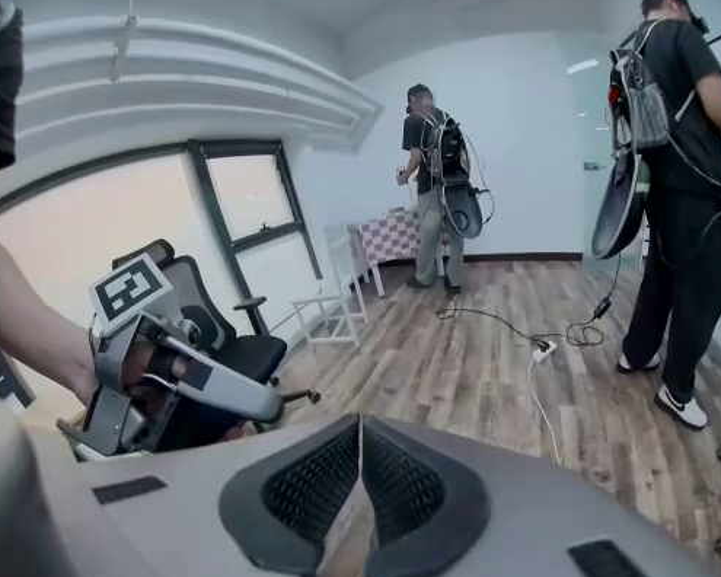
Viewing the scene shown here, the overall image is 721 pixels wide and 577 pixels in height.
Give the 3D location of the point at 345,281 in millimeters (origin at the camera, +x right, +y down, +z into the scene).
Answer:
(-103, -47, 1555)

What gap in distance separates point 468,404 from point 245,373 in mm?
974

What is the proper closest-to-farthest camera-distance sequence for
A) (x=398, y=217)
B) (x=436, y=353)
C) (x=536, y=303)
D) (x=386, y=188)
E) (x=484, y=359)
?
(x=484, y=359), (x=436, y=353), (x=536, y=303), (x=398, y=217), (x=386, y=188)

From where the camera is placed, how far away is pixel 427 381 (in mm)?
1065

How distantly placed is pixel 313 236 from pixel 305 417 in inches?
70.43

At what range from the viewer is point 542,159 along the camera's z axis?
1.669 m

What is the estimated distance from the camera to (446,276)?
1.941m

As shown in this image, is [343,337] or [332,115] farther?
[332,115]

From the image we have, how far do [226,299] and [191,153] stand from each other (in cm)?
112.8

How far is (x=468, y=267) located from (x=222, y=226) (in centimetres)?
246.7

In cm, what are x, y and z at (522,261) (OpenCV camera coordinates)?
(182.3, -34.3, 216.7)

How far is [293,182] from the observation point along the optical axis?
2136 mm

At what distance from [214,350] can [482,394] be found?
4.521 feet

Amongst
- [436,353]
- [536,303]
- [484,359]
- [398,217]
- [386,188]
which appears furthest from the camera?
[386,188]

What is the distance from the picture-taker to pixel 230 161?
1.577 metres

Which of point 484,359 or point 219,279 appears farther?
point 219,279

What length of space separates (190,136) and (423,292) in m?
2.314

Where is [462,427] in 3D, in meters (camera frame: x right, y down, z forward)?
(0.430, 0.577, 0.762)

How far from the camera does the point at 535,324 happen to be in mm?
1203

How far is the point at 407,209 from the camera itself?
6.907ft

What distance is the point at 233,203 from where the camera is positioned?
162.8 cm

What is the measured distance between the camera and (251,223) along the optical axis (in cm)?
178.4

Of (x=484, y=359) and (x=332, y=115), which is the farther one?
(x=332, y=115)
